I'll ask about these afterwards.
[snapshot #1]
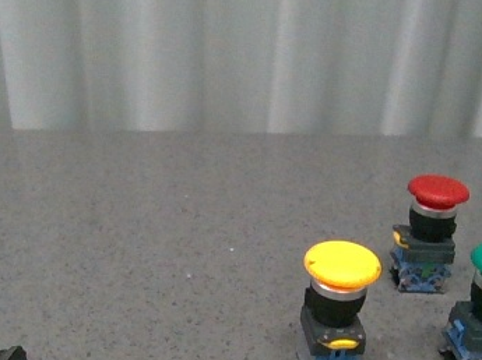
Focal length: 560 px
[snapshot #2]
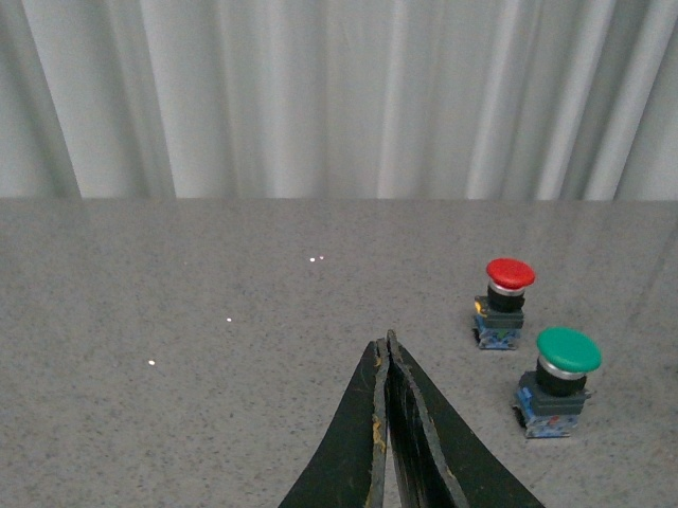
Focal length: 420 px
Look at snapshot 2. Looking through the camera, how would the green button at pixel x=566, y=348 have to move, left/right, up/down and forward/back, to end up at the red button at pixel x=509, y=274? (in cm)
left 0.6; up 4.4; forward 7.2
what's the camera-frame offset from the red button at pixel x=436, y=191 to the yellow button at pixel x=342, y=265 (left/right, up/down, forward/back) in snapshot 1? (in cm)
left 8.0; down 4.4; back 7.7
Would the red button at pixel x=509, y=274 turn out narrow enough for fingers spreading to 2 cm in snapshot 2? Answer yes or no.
no
